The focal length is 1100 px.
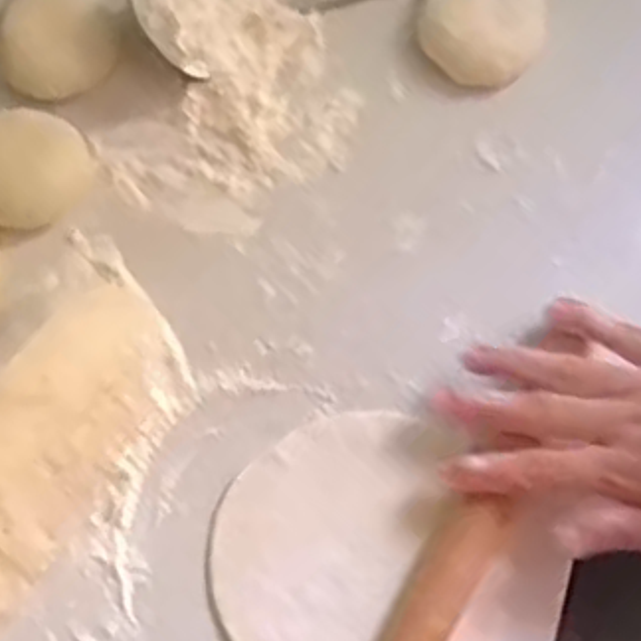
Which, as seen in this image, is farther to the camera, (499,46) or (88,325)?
(499,46)

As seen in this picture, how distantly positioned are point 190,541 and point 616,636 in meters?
0.79

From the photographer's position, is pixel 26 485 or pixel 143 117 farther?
pixel 143 117

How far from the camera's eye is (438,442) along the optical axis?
1.831 feet

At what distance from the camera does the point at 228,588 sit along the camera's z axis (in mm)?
535

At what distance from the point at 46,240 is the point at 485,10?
0.27 metres

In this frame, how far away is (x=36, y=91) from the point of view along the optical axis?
597mm

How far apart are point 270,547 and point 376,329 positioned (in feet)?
0.41

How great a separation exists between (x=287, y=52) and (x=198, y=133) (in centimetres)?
6.7

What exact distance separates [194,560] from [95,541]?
0.166 ft

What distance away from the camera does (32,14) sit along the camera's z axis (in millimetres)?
593

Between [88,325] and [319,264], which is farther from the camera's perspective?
[319,264]

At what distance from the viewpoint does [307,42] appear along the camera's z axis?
24.46 inches

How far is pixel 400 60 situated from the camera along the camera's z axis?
2.029 ft

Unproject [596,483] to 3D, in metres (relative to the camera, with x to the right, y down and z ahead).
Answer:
(0.122, 0.073, 0.501)

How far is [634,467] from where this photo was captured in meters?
0.49

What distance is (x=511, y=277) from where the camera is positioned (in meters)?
0.59

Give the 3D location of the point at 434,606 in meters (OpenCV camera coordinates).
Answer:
(0.055, 0.138, 0.529)

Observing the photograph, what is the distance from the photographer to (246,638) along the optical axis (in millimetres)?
527

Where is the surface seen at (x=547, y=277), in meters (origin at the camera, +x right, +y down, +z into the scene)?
(0.118, -0.022, 0.595)

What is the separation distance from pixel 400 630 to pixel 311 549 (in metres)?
0.06
